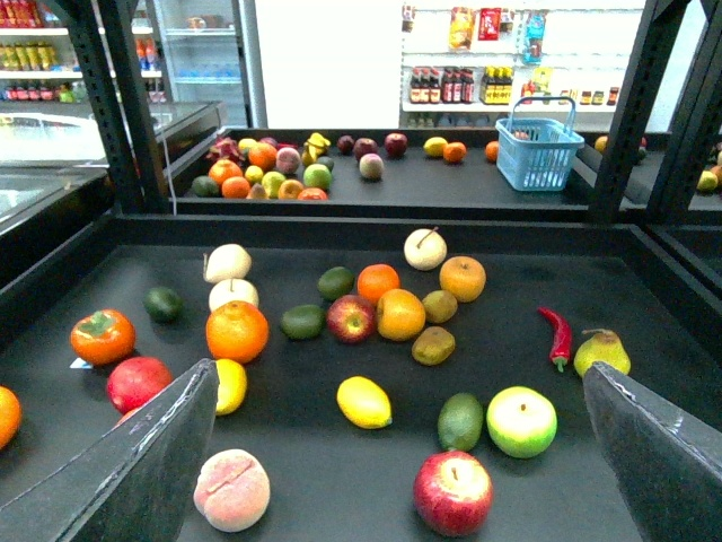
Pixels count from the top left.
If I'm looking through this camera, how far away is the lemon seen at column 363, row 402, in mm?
It's about 602 mm away.
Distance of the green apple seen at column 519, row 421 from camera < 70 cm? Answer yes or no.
yes
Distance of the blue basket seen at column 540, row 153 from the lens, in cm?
It's about 130.9 cm away.
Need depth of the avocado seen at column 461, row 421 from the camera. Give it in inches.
Depth: 22.4 in.
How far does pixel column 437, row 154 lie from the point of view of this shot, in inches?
Roughly 65.7 in.
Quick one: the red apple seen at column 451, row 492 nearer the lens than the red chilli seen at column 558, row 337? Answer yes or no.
yes
